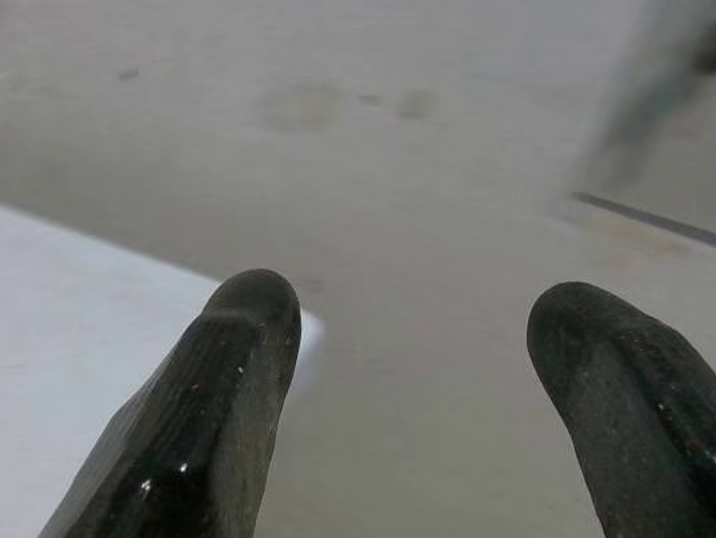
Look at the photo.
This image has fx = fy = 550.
what's the real distance the spot at [460, 20] to the spot at [596, 91]
Report lengths in metres. Use a full sentence.
The distance separating the spot at [460, 20] and the spot at [596, 91] is roughly 0.116 metres.

Tell me the distance from the viewpoint to the spot at [438, 222]. Report lengths in metres. Use a full sentence.
By my estimate, the spot at [438, 222] is 0.462 metres from the camera.

Which sits further from the lens, the spot at [167, 72] or the spot at [591, 305]? Use a full sentence.
Checking the spot at [591, 305] against the spot at [167, 72], the farther from the camera turns out to be the spot at [167, 72].

Can you see whether the spot at [596, 91] or the spot at [218, 92] is farther from the camera? Use a full sentence.
As for the spot at [596, 91] and the spot at [218, 92], the farther away is the spot at [218, 92].

